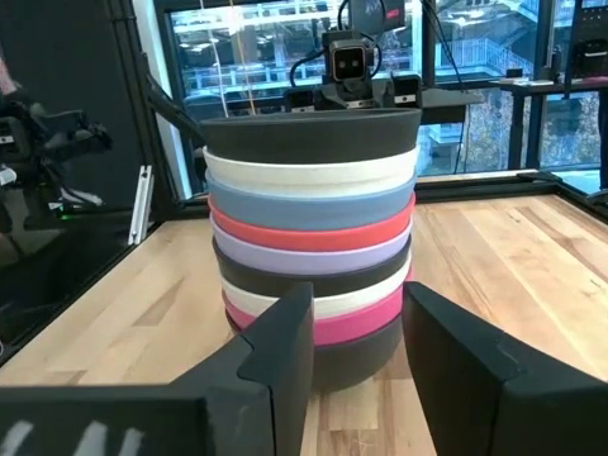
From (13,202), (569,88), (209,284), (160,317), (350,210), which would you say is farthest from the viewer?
(569,88)

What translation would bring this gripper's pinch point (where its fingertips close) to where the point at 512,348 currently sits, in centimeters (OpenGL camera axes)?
(1.8, -0.1, 4.2)

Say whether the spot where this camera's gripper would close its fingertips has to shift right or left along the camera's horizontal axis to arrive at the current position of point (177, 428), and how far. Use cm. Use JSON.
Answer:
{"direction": "left", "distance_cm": 2.7}

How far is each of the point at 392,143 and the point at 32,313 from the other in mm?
474

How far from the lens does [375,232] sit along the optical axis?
25.7 centimetres

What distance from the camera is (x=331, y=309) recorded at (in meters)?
0.267

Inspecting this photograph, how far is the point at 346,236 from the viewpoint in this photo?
248mm

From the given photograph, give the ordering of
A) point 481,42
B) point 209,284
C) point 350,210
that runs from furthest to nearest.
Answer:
point 481,42, point 209,284, point 350,210

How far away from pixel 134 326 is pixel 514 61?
3.912 metres

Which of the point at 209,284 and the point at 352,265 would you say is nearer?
the point at 352,265

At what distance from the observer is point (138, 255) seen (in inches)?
26.01

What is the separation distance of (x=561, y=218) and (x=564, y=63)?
6.771 feet

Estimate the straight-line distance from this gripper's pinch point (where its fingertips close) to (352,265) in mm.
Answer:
152

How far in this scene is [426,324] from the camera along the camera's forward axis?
0.279ft

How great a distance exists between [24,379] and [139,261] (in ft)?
0.837

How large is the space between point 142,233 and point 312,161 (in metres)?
0.579

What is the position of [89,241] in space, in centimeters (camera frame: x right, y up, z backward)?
(-38.9, -2.4, -76.3)

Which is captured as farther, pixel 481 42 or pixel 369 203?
pixel 481 42

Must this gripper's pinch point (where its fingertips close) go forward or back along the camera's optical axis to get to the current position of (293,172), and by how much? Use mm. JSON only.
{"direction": "forward", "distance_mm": 120}

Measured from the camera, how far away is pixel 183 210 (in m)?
0.814

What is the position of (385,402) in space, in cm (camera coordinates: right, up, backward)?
(6.4, -13.6, -31.6)

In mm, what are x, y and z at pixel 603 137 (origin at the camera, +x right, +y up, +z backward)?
(2290, 693, -2996)

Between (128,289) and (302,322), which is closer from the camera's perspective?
(302,322)

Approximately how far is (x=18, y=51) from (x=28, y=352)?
3.239 metres

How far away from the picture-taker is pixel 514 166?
2.745 m

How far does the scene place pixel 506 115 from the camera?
3352 millimetres

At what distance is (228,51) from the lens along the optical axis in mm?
3606
